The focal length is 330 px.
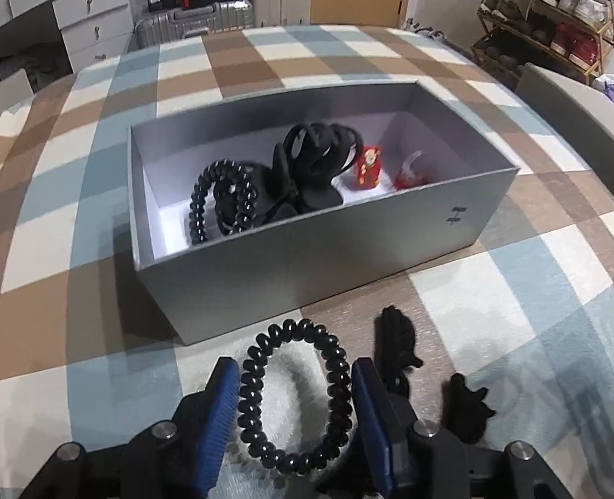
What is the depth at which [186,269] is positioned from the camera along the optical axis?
0.10 metres

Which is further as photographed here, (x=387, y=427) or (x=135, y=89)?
(x=135, y=89)

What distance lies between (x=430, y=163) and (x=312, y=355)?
147mm

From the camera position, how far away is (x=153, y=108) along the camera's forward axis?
0.28m

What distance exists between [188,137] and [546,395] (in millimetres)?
245

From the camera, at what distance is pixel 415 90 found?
19.8 centimetres

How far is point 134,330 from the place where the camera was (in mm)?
146

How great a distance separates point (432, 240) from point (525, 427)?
0.11m

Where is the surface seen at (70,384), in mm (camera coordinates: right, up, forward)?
(-119, -64, 124)

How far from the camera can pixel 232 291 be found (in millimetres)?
125

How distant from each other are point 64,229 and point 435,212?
0.748 ft

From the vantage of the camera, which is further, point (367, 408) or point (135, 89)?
point (135, 89)

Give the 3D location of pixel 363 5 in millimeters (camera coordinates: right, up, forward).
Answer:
(395, 1689, 1793)

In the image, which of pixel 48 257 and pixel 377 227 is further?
pixel 48 257

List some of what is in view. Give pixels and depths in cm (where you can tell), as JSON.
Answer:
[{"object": "black hair clip", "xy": [397, 338], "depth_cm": 14.6}, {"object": "silver box", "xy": [402, 245], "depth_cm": 15.4}, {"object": "black spiral hair tie", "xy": [296, 396]}]

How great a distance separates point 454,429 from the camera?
118mm

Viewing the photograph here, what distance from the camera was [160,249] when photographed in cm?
15.2

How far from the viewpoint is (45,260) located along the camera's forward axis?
0.550 feet
